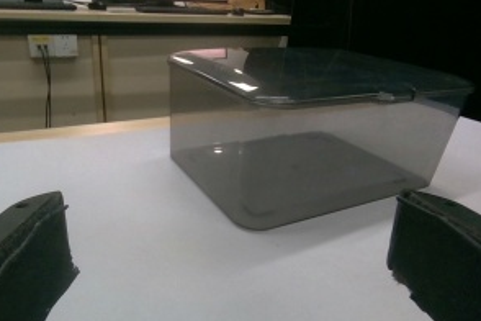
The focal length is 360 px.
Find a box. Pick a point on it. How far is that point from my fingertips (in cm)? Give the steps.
Where the fingertips would meet: at (226, 204), depth ≈ 11.2 cm
Box: at (313, 130), depth ≈ 23.9 cm
Forward = object depth - fingertip depth = 23.9 - 11.2 = 12.7 cm
Right of the fingertips ≈ 7.1 cm
Down from the fingertips ≈ -4.2 cm
Total distance = sqrt(forward^2 + right^2 + down^2) = sqrt(12.7^2 + 7.1^2 + (-4.2)^2) = 15.1 cm
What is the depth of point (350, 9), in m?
1.359
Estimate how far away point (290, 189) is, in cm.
25.5
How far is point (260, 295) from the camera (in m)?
0.207
